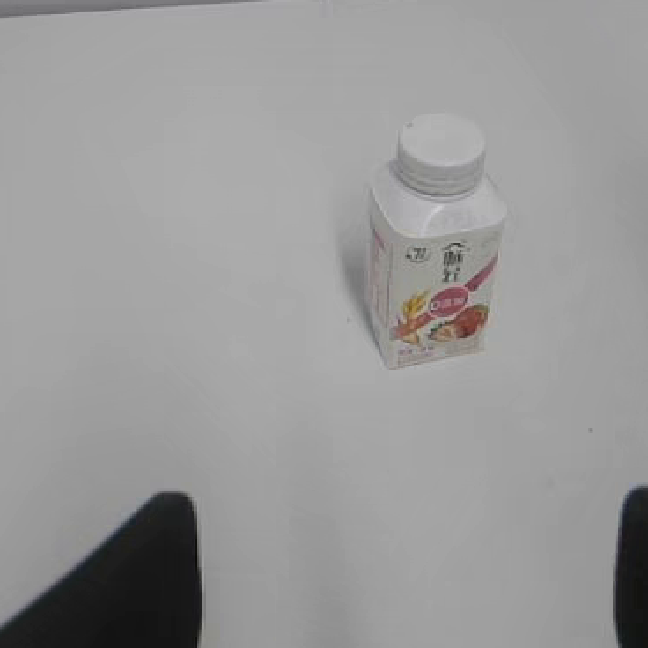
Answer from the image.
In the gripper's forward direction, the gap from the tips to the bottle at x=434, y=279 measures 24.3 cm.
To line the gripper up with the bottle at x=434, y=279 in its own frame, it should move 1.5 cm right and 4.7 cm down.
